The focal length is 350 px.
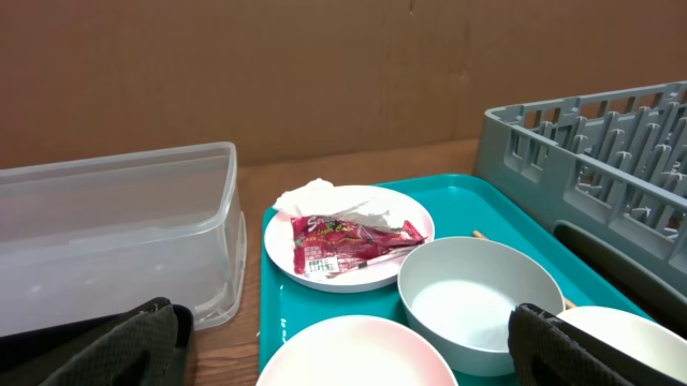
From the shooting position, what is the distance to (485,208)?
443 millimetres

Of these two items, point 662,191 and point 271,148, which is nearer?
point 662,191

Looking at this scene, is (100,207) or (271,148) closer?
(100,207)

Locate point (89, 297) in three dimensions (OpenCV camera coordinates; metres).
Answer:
(-0.199, 0.080, 0.269)

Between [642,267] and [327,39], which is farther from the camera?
[327,39]

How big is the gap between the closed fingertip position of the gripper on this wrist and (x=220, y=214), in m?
0.204

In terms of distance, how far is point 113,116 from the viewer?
1.793ft

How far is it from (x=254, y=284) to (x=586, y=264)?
1.128 feet

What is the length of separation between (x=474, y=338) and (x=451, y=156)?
38.0 cm

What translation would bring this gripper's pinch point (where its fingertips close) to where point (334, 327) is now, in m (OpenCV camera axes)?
(-0.006, 0.060, 0.149)

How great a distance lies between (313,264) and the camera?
35.3cm

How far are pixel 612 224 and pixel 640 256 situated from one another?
0.034 meters

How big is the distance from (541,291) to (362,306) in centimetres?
14.8

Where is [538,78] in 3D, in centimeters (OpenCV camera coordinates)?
(35.3, -21.1, 63.0)

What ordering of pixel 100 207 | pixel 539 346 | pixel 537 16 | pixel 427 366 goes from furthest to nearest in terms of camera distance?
pixel 537 16 > pixel 100 207 > pixel 427 366 > pixel 539 346

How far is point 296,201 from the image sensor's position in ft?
1.286

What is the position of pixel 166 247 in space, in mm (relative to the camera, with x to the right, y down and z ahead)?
(-133, 40, 260)

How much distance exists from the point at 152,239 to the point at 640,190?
390 millimetres

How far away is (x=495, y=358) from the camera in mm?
221

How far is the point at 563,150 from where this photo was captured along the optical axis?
0.352 m

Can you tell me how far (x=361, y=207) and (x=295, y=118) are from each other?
31.8 centimetres

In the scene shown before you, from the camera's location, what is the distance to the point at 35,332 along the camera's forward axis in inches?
10.20

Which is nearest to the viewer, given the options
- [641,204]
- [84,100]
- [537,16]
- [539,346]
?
[539,346]

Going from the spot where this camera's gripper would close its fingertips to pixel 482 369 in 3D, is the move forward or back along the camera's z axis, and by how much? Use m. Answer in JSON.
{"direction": "forward", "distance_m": 0.138}

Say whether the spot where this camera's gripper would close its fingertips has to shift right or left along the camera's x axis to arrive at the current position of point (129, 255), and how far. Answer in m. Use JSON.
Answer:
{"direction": "left", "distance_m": 0.158}

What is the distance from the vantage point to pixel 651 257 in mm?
285

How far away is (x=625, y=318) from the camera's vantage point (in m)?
0.189
